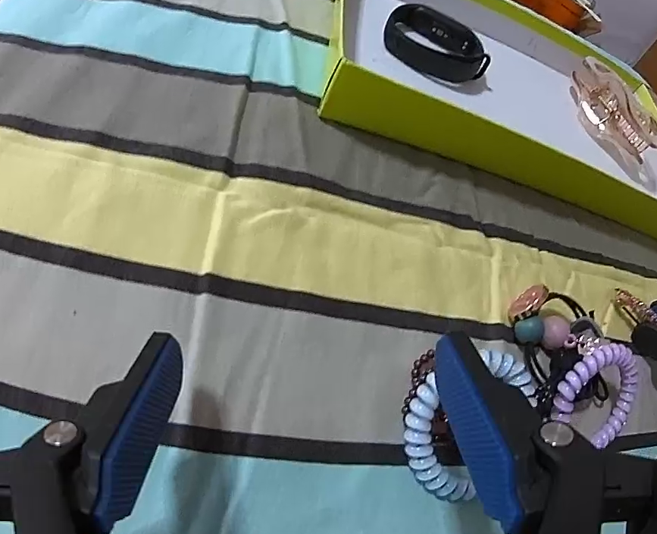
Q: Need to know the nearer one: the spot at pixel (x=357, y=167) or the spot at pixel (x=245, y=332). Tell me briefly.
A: Should be the spot at pixel (x=245, y=332).
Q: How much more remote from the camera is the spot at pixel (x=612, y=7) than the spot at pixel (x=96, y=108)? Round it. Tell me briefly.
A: The gap is 93 centimetres.
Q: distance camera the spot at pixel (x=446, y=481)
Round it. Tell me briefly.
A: Close to 15 centimetres.
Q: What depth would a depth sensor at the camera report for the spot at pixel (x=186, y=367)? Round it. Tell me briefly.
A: 14 centimetres from the camera.
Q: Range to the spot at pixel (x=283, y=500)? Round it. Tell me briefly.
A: The depth is 13 centimetres.
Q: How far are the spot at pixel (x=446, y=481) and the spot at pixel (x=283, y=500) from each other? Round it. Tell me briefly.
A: 6 centimetres or so.
